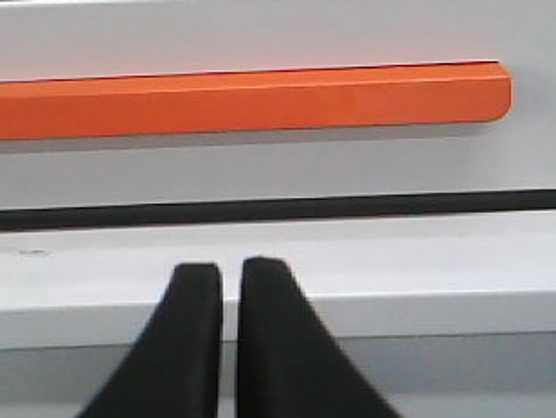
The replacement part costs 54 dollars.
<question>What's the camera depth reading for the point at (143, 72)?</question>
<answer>418 mm</answer>
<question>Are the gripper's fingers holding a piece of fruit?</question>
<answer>No, they aren't.</answer>
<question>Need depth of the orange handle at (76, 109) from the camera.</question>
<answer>401 mm</answer>
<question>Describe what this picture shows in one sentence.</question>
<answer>Two dark gripper fingers point towards a pale surface with a long orange bar across it, a black strip below the bar and a white ledge under that.</answer>
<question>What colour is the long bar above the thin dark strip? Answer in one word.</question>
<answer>Orange</answer>
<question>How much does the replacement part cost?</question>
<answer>54 dollars</answer>
